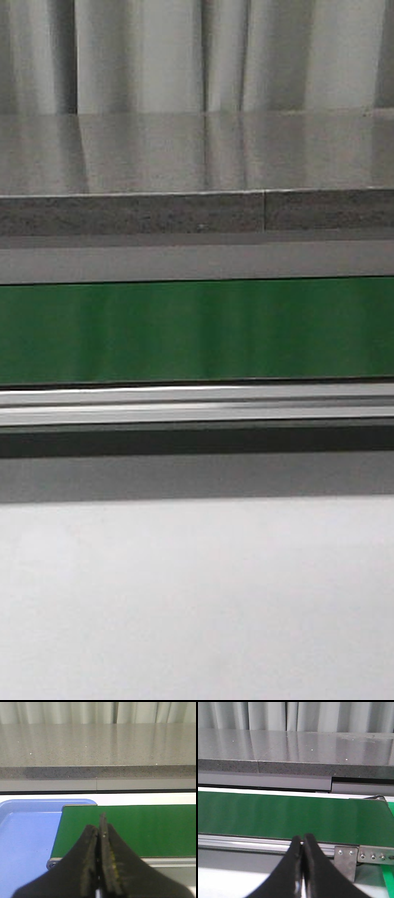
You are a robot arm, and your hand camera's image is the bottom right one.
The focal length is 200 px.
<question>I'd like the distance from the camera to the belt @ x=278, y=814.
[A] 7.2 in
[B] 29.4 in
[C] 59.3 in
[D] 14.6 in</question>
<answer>D</answer>
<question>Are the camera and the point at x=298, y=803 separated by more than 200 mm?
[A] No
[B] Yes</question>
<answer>B</answer>
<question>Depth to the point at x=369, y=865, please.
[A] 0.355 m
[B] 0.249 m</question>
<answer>A</answer>
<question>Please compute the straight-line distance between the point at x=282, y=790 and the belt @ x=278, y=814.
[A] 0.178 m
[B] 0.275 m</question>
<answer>B</answer>
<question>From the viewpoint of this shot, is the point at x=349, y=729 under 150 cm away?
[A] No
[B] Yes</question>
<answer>B</answer>
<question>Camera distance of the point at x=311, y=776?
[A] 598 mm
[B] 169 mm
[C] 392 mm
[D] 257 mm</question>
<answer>A</answer>
